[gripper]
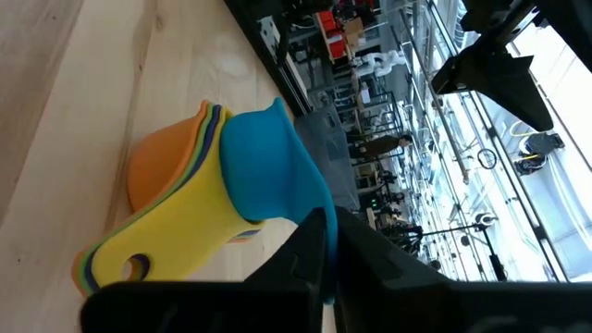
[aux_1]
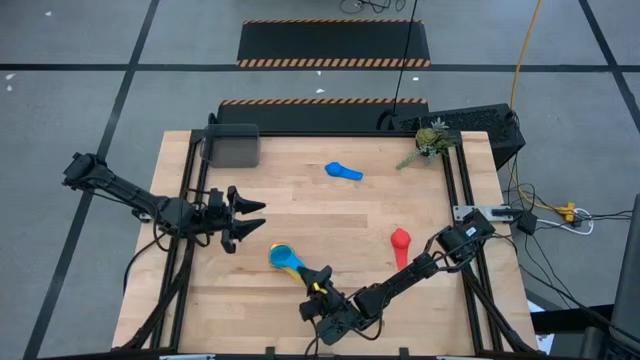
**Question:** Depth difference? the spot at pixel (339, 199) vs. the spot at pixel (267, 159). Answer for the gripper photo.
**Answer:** 423 millimeters

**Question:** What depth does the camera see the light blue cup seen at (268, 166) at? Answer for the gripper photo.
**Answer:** 129 millimeters

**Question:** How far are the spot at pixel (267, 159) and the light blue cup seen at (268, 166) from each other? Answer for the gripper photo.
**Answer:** 3 millimeters

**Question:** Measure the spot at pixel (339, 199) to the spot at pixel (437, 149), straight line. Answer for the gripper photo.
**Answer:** 4152 millimeters

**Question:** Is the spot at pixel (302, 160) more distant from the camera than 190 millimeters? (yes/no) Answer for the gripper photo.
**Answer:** no

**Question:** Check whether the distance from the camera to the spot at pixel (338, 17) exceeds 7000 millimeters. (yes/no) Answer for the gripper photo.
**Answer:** no

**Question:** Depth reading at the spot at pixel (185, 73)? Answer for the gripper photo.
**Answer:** 259 millimeters

